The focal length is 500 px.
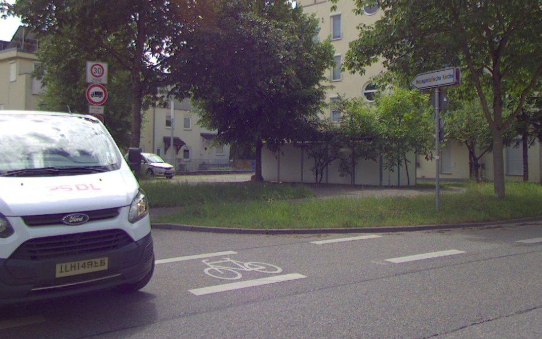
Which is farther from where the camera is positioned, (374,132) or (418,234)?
(374,132)

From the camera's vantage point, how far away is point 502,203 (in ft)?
39.4

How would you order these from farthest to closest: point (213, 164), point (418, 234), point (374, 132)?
1. point (213, 164)
2. point (374, 132)
3. point (418, 234)

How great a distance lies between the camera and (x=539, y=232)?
926cm

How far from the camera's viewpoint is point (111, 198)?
15.3 ft

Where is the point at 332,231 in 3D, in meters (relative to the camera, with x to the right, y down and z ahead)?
(1.12, 1.09, 9.39)

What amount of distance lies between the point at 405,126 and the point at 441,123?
796 centimetres

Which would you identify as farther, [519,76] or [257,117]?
[257,117]

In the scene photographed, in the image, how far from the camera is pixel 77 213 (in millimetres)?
4384

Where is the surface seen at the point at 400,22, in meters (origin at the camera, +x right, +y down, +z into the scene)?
(2.74, -3.02, 10.63)

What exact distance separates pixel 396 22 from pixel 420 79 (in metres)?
1.77

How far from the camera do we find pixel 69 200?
4.34m

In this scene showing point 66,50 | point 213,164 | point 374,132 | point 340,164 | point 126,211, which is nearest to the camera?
point 126,211

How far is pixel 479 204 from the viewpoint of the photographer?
11.8 meters

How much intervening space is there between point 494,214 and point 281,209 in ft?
15.5

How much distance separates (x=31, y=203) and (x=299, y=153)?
2049cm

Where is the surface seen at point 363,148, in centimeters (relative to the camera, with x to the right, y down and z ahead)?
(378, -85, 2072)

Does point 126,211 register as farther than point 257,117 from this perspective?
No

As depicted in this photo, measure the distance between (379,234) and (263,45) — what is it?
28.8 feet

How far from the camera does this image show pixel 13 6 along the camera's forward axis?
1346 centimetres

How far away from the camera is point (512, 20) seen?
13.6m

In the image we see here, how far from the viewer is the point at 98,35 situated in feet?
62.3

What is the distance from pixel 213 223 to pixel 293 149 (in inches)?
593
